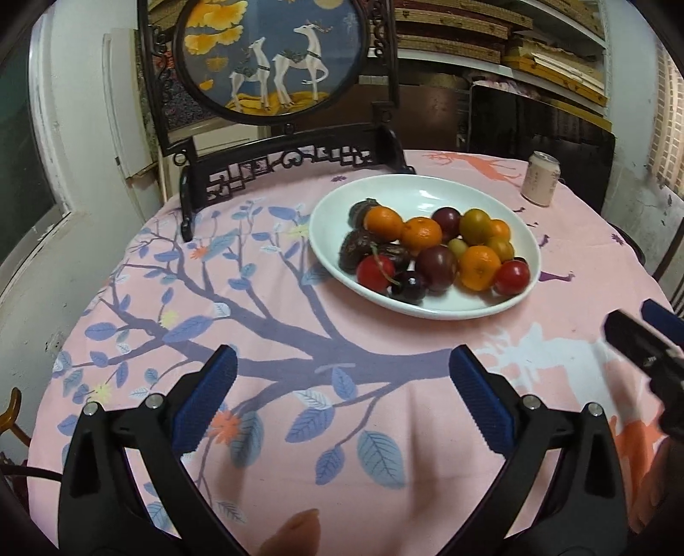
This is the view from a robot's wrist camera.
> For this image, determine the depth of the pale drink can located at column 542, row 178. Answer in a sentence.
Measured from the camera, the pale drink can located at column 542, row 178 is 33.6 centimetres away.
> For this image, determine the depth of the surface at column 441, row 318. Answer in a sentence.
Measured from the camera, the surface at column 441, row 318 is 18.1 centimetres away.
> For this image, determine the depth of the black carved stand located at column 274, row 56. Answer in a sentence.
Measured from the camera, the black carved stand located at column 274, row 56 is 28.1 centimetres away.
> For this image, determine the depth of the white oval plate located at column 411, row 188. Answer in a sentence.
Measured from the camera, the white oval plate located at column 411, row 188 is 35.2 centimetres away.
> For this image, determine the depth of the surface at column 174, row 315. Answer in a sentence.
Measured from the camera, the surface at column 174, row 315 is 22.7 centimetres away.
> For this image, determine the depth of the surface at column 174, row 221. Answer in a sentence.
Measured from the camera, the surface at column 174, row 221 is 37.0 centimetres away.
